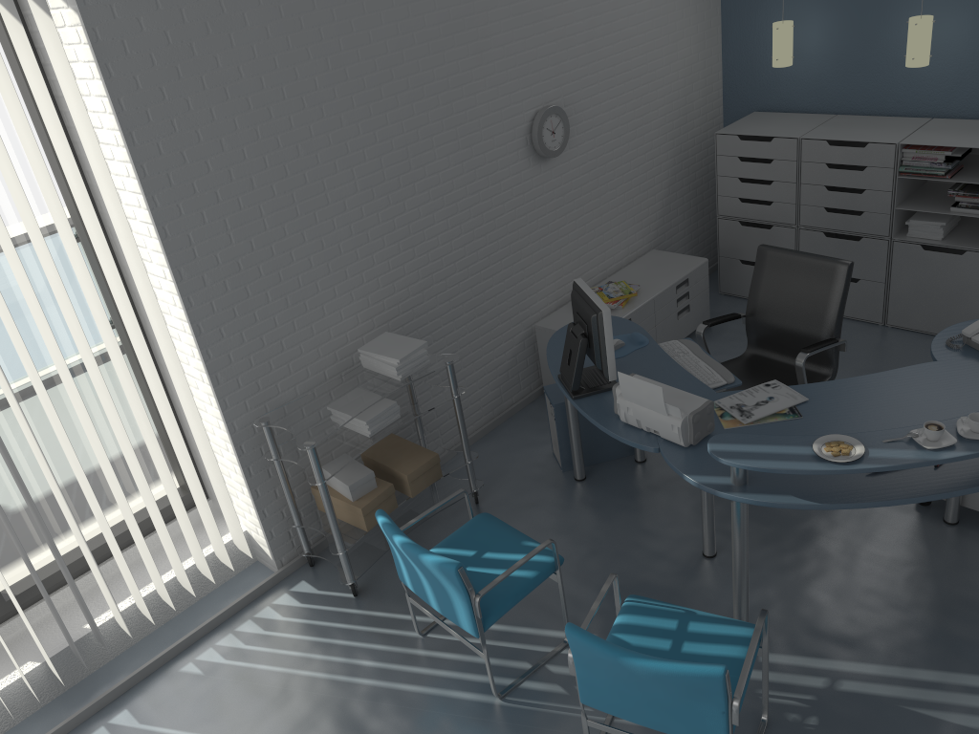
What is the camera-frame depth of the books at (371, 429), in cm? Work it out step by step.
Opposite edges: (343, 425), (396, 420)
Actual size across the line of sight ≈ 24.6 cm
Apparent size = √((396 − 343)² + (425 − 420)²) = 53 px
Focal length ≈ 850 px
Distance = focal length × actual size / apparent size = 850 × 24.6 / 53 = 394.5 cm
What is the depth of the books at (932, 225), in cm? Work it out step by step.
Opposite edges: (905, 222), (955, 226)
Actual size across the line of sight ≈ 28.8 cm
Apparent size = √((955 − 905)² + (226 − 222)²) = 50 px
Distance = focal length × actual size / apparent size = 850 × 28.8 / 50 = 489.6 cm
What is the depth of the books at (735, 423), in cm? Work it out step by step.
Opposite edges: (715, 413), (801, 416)
Actual size across the line of sight ≈ 33.9 cm
Apparent size = √((801 − 715)² + (416 − 413)²) = 86 px
Distance = focal length × actual size / apparent size = 850 × 33.9 / 86 = 335.1 cm
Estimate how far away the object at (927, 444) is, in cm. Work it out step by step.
Opposite edges: (910, 437), (957, 441)
Actual size across the line of sight ≈ 15.2 cm
Apparent size = √((957 − 910)² + (441 − 437)²) = 47 px
Distance = focal length × actual size / apparent size = 850 × 15.2 / 47 = 274.9 cm
